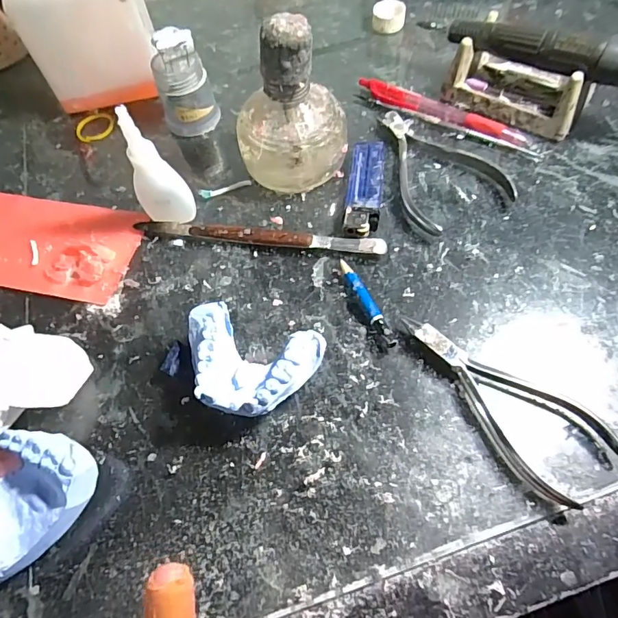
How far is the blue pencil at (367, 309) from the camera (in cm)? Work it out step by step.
Edge pixels: (341, 259), (389, 348)
Real span across the line of sight ≈ 6.2 cm
Span in pixels = sqrt((389 - 341)^2 + (348 - 259)^2) = 101 px
Focal length ≈ 450 px
Depth = focal length * real span / span in pixels = 450 * 6.2 / 101 = 27.6 cm
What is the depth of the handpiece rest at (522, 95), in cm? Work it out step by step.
Edge pixels: (450, 68), (576, 110)
Real span across the line of sight ≈ 10.1 cm
Span in pixels = sqrt((576 - 450)^2 + (110 - 68)^2) = 133 px
Depth = focal length * real span / span in pixels = 450 * 10.1 / 133 = 34.2 cm
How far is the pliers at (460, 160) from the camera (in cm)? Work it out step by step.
Edge pixels: (385, 113), (440, 236)
Real span across the line of sight ≈ 9.8 cm
Span in pixels = sqrt((440 - 385)^2 + (236 - 113)^2) = 135 px
Depth = focal length * real span / span in pixels = 450 * 9.8 / 135 = 32.7 cm
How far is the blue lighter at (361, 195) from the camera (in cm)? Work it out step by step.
Edge pixels: (372, 142), (357, 236)
Real span across the line of sight ≈ 6.7 cm
Span in pixels = sqrt((372 - 357)^2 + (236 - 142)^2) = 95 px
Depth = focal length * real span / span in pixels = 450 * 6.7 / 95 = 31.7 cm
